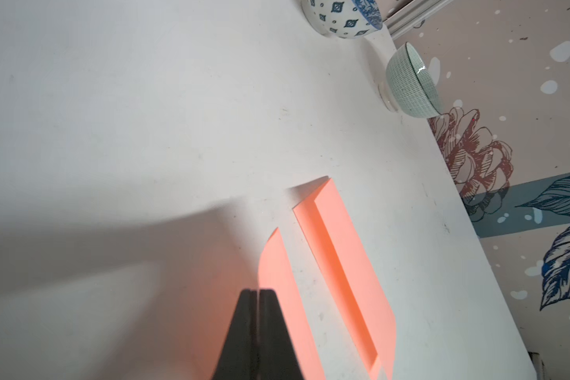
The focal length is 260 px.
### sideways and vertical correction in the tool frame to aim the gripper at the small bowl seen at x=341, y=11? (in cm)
Right by 8.1cm / up by 8.5cm

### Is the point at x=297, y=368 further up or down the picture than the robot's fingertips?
Down

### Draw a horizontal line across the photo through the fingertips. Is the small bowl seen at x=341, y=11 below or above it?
Above

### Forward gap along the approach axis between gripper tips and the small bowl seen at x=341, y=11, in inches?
9.4in

